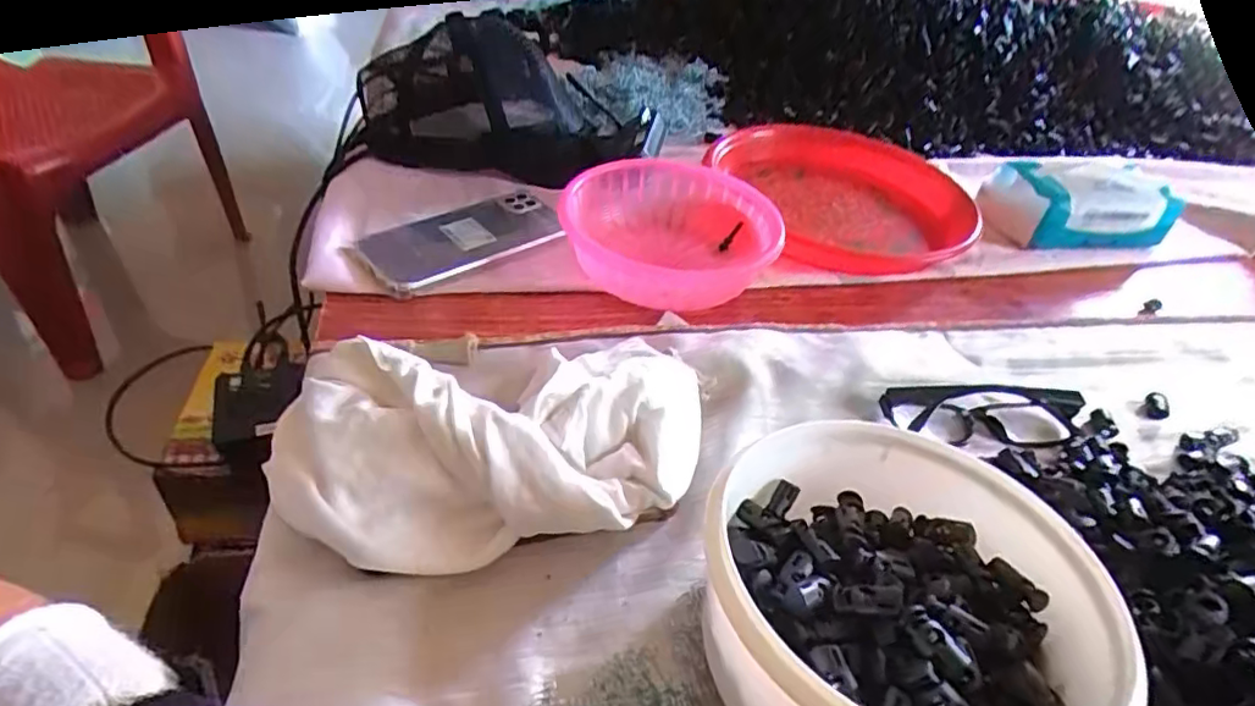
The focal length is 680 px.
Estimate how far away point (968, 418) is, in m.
0.420
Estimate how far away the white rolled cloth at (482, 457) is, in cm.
35.6
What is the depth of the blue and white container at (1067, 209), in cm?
66.5
